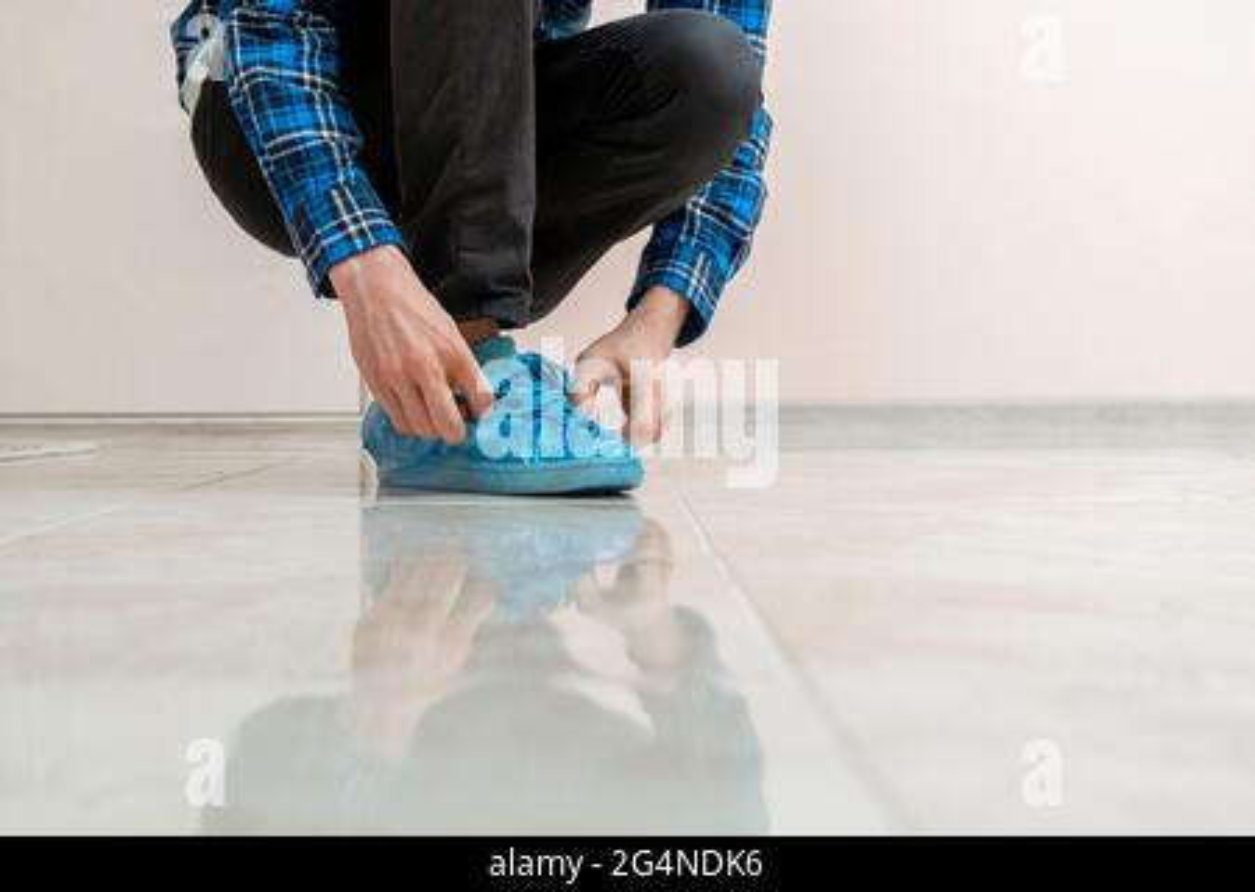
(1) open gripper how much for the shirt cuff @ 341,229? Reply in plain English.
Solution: 0.10 meters wide.
